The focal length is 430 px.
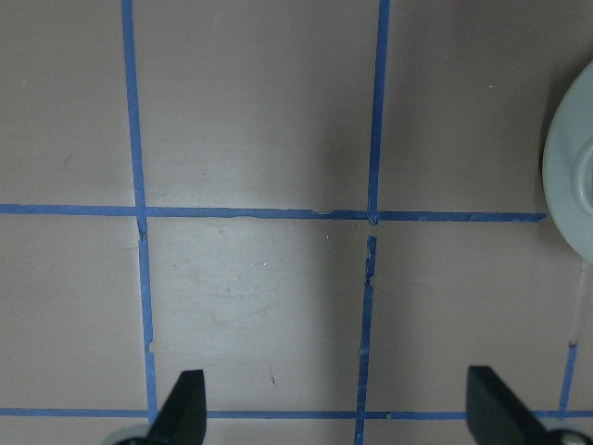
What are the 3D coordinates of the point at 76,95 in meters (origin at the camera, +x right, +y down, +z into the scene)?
(-0.215, -0.124, 0.414)

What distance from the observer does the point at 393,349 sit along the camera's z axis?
0.484 m

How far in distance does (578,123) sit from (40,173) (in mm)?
505

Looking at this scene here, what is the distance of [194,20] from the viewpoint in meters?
0.402

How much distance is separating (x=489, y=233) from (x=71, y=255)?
0.441 metres

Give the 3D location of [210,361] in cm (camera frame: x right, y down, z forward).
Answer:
(-9.9, 15.3, 48.2)

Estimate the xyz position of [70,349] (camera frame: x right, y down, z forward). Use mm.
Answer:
(-253, 138, 475)

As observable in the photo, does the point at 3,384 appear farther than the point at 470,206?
Yes

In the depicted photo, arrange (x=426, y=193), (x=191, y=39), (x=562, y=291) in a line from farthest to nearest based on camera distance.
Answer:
(x=562, y=291)
(x=426, y=193)
(x=191, y=39)

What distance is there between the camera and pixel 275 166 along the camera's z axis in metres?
0.434

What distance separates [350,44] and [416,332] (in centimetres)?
31.1

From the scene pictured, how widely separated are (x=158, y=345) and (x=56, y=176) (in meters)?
0.208

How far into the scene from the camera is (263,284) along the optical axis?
1.516 ft

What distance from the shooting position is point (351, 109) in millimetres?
424

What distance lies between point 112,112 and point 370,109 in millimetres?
252

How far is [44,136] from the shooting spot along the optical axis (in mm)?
422

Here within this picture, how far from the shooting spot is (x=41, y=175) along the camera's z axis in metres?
0.431

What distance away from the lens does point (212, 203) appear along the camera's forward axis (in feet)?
1.447

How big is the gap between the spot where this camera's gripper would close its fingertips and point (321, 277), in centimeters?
30.2

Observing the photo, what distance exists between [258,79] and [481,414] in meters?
0.358

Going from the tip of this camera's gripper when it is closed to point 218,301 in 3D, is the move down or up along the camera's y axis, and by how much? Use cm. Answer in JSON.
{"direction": "down", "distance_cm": 2.7}

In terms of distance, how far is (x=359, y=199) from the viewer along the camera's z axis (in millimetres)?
444

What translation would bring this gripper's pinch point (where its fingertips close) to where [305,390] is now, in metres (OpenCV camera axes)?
(-0.005, 0.134, 0.333)

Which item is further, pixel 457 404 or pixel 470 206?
pixel 457 404

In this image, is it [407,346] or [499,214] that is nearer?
[499,214]

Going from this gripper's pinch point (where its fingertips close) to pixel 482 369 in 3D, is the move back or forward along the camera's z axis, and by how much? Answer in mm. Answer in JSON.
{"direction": "back", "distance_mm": 20}

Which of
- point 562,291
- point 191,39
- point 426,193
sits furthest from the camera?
point 562,291
